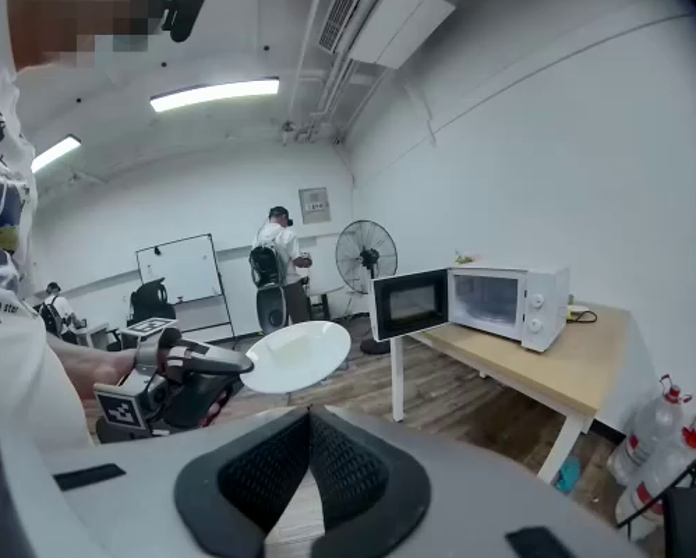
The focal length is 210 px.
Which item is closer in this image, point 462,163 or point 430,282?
point 430,282

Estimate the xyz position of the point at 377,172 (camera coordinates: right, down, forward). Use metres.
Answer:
(0.401, -1.371, 2.637)

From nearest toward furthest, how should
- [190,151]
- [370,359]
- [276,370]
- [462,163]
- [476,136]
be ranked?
[276,370] → [476,136] → [462,163] → [370,359] → [190,151]

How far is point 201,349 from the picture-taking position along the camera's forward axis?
212 millimetres

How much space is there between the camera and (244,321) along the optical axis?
9.049 ft

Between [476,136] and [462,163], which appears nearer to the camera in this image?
[476,136]

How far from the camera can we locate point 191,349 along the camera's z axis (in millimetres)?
211

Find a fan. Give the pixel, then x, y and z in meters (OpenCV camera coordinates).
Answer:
(366,253), at (0.188, -0.266, 2.196)

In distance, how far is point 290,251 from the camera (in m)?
1.878

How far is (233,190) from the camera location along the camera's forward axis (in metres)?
2.624

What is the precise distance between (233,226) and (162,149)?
157.1 centimetres

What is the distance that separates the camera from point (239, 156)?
2.624 m

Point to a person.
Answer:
[278, 258]

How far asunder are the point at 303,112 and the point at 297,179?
93.9 cm

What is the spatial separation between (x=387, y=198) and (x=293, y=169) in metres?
1.471

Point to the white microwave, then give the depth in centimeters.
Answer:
(507, 303), 80.2 centimeters

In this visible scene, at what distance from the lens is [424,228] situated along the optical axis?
2.126 m

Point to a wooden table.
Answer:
(562, 364)

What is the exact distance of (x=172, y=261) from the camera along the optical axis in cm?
225.6

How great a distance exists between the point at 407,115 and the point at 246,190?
7.326ft

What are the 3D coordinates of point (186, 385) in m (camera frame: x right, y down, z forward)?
(-0.198, 0.132, 0.194)
